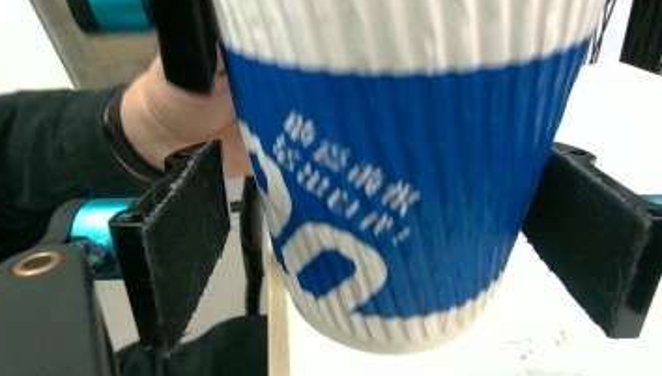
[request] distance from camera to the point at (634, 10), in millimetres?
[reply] 1189 millimeters.
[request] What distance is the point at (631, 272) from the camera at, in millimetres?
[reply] I'd estimate 66 millimeters.
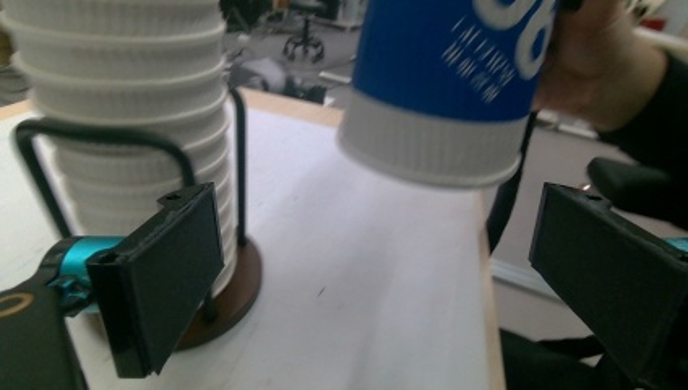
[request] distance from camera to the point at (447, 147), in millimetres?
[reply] 123 millimeters.
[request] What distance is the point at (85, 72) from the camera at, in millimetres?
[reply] I'd estimate 121 millimeters.
